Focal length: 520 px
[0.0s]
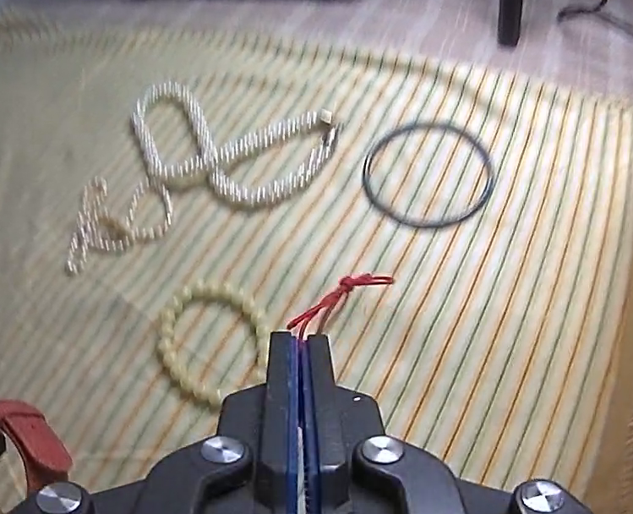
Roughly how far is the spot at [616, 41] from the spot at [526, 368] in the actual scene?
Roughly 264 millimeters.
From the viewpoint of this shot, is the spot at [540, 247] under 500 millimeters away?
Yes.
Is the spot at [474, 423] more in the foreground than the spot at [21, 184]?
Yes.
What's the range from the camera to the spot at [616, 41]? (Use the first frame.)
Roughly 314 millimeters.
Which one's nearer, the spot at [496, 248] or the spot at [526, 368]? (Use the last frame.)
The spot at [526, 368].
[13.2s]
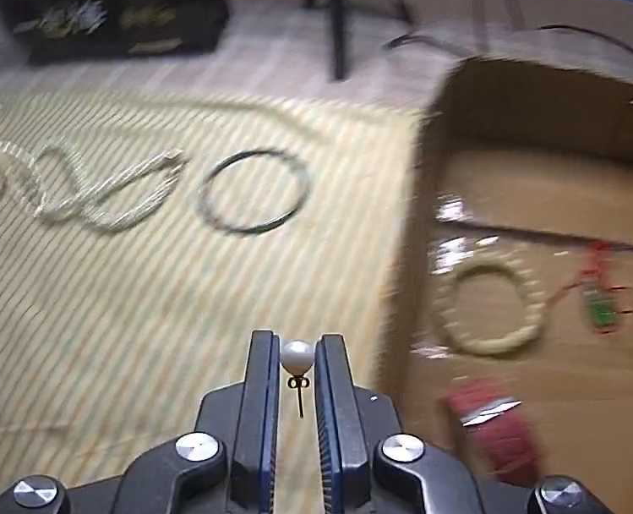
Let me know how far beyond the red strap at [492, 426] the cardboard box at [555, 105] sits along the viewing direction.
Roughly 128 millimeters.
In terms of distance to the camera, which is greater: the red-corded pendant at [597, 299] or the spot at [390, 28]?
The spot at [390, 28].
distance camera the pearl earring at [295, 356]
Roughly 123 millimeters.
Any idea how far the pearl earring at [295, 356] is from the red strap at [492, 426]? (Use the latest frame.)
Roughly 93 millimeters.
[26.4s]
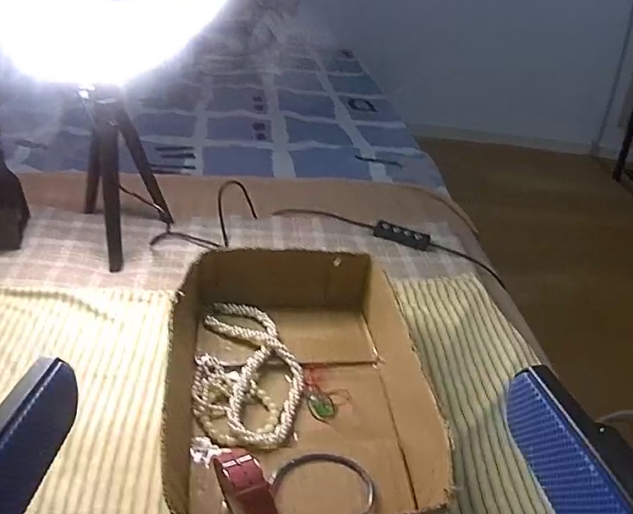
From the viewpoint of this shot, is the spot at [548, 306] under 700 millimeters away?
No.
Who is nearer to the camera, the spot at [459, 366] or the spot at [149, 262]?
The spot at [459, 366].
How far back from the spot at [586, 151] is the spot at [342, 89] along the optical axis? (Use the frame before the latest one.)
Roughly 77 millimeters.
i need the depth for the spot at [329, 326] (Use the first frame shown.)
Roughly 236 millimeters.
